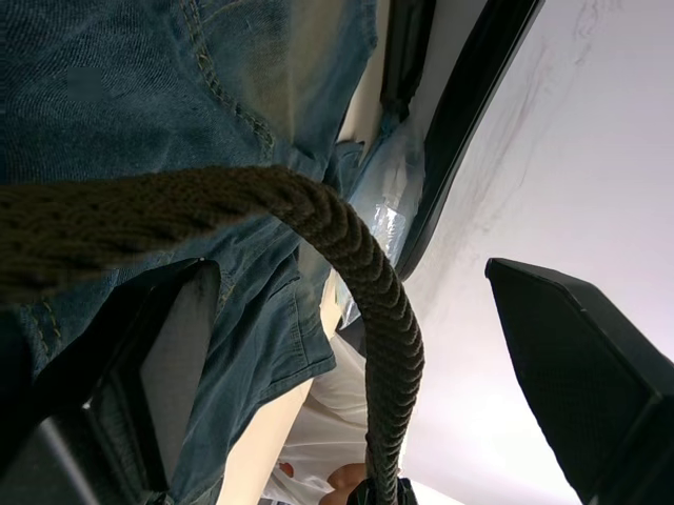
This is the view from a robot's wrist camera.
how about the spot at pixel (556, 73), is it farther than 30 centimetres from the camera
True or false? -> true
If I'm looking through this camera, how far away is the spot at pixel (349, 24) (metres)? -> 0.286 metres
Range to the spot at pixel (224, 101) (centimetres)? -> 17.9 centimetres
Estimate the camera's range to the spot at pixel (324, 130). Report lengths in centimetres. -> 31.4 centimetres
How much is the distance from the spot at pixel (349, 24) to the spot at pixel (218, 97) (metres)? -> 0.157 metres
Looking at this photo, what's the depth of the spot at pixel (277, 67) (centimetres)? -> 21.5 centimetres
